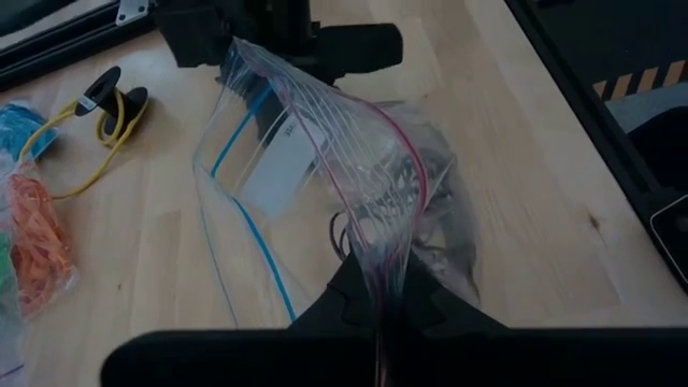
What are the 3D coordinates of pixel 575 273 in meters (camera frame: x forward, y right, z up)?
(0.208, 0.138, -0.046)

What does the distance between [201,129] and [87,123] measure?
6.96 inches

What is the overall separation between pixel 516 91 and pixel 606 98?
927 millimetres

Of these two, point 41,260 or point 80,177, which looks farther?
point 80,177

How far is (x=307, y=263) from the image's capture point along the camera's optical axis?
0.259 meters

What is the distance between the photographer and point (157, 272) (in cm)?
29.4

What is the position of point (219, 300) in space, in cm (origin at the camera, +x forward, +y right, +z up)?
(26.6, -9.7, -7.9)

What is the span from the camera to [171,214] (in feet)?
1.039

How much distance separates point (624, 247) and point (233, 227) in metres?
0.274

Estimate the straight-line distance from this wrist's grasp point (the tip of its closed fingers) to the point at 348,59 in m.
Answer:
0.142

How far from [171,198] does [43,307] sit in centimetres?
14.9

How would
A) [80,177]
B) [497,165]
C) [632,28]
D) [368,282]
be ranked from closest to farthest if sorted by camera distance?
1. [368,282]
2. [497,165]
3. [80,177]
4. [632,28]

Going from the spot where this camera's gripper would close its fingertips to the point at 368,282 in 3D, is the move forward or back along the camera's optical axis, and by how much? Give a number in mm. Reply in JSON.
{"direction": "back", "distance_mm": 32}

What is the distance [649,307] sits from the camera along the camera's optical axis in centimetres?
19.1

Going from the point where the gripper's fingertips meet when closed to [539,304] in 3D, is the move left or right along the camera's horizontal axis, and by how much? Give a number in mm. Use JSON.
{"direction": "right", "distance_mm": 105}

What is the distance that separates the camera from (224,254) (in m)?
0.284

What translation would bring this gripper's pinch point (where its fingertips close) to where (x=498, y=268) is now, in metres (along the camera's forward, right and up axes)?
(0.111, 0.087, -0.026)

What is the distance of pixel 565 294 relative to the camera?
0.671 feet

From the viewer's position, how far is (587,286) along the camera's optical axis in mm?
203

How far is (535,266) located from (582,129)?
0.348ft

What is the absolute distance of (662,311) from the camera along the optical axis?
7.42 inches

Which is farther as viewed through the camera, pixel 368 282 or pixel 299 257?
pixel 299 257

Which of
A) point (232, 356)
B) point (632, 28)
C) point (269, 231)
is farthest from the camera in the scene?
point (632, 28)

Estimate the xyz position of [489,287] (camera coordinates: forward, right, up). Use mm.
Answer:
(218, 90, -57)

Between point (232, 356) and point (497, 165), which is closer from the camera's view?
point (232, 356)

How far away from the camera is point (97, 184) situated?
364 millimetres

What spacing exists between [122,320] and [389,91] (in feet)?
0.971
